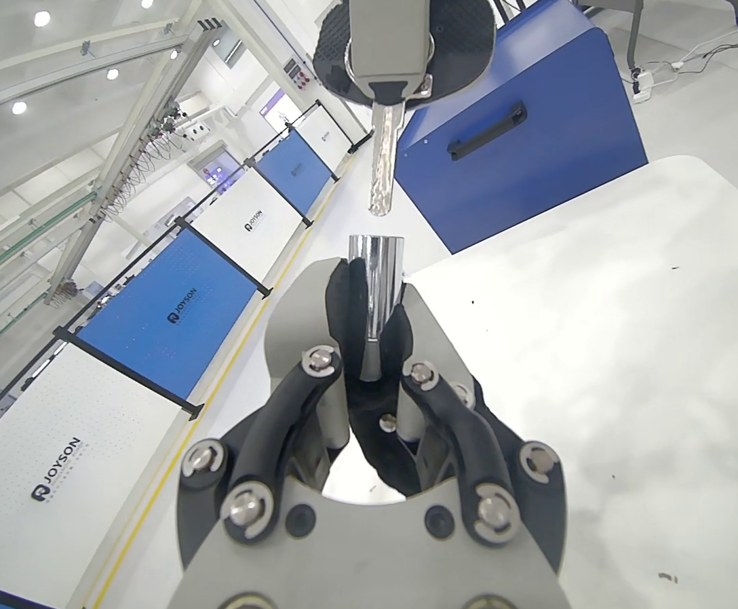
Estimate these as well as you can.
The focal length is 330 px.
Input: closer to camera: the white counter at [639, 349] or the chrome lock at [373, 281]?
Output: Pretty sure it's the chrome lock.
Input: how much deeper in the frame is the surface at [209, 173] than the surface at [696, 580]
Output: Approximately 5.135 m.
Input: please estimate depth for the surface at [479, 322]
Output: Looks like 0.500 m.
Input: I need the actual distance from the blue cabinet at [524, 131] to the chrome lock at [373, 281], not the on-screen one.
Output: roughly 0.579 m
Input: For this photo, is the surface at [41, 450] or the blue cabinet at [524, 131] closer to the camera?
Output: Pretty sure it's the blue cabinet at [524, 131].
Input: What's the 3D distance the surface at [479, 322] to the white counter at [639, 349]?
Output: Roughly 0.209 m in a straight line.
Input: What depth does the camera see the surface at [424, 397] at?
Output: Around 0.083 m.
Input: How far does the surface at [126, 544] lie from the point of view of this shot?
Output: The depth is 2.164 m.
